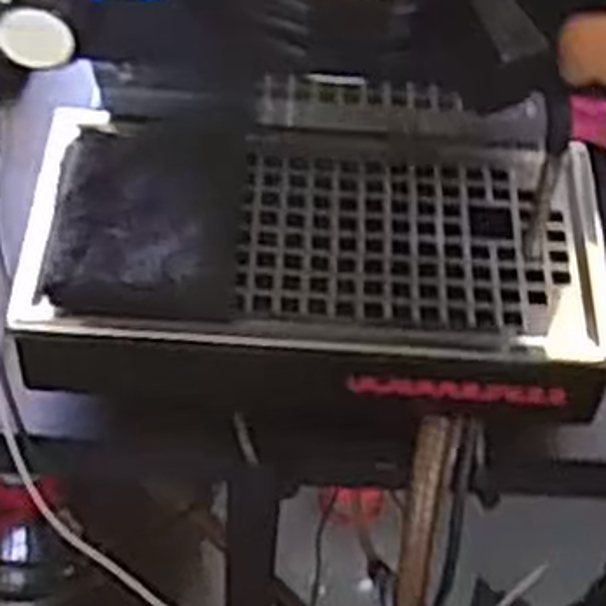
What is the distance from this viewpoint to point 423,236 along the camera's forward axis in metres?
0.724

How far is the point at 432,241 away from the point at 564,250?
0.254 feet

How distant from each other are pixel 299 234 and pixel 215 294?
2.72 inches

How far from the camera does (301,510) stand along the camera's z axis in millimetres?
1199

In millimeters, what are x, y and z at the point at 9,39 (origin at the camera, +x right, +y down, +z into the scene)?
(-114, -102, 478)

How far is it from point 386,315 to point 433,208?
0.083 m

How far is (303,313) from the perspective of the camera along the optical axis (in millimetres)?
687

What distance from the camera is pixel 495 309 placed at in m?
0.694

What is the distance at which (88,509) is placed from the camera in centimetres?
122.9

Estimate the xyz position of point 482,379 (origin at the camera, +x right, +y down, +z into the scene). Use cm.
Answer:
(9.8, 4.1, 69.7)

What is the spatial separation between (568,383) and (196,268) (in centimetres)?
21.4

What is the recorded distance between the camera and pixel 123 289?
2.215ft

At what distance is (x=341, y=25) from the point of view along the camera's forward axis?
56.2 centimetres

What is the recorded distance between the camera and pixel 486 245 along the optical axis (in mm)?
723

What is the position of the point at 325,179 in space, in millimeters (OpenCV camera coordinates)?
(14, -75, 750)

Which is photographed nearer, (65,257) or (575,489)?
(65,257)

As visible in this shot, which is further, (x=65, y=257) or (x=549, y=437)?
(x=549, y=437)

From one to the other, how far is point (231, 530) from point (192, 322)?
0.417m

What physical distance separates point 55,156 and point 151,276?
12.2cm

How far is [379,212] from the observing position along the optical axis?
28.88 inches
